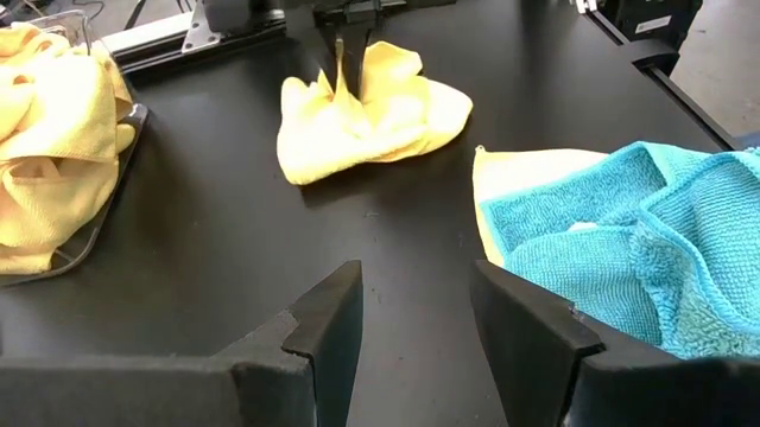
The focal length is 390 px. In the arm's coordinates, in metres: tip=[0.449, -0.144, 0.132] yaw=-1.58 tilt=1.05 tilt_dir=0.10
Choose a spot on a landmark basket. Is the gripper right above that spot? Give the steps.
Landmark basket: pixel (59, 154)
Where the gripper would land: (445, 401)
Gap right in the picture ≈ -0.268 m
Gap up in the picture ≈ 0.164 m
Picture right, in the arm's axes = (cos(yaw), sin(yaw)) = (cos(-1.58), sin(-1.58)) = (-0.009, -1.000)
Picture up, in the arm's axes = (-sin(yaw), cos(yaw)) = (1.000, -0.009)
Move = gap right × picture right + gap up × picture up = -0.268 × (-0.009, -1.000) + 0.164 × (1.000, -0.009) = (0.166, 0.267) m
Target = tip + move = (0.449, -0.144) + (0.166, 0.267) = (0.615, 0.123) m
Length of the move = √(0.166² + 0.267²) = 0.314 m
Lined up (within 0.02 m)? 0.314 ≥ 0.02, so no
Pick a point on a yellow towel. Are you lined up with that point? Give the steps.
Yellow towel: pixel (368, 113)
Where the gripper would land: (445, 401)
Gap right in the picture ≈ -0.039 m
Gap up in the picture ≈ 0.214 m
Picture right, in the arm's axes = (cos(yaw), sin(yaw)) = (cos(-1.58), sin(-1.58)) = (-0.009, -1.000)
Picture up, in the arm's axes = (-sin(yaw), cos(yaw)) = (1.000, -0.009)
Move = gap right × picture right + gap up × picture up = -0.039 × (-0.009, -1.000) + 0.214 × (1.000, -0.009) = (0.214, 0.037) m
Target = tip + move = (0.449, -0.144) + (0.214, 0.037) = (0.663, -0.107) m
Length of the move = √(0.214² + 0.037²) = 0.217 m
Lined up (within 0.02 m)? 0.217 ≥ 0.02, so no
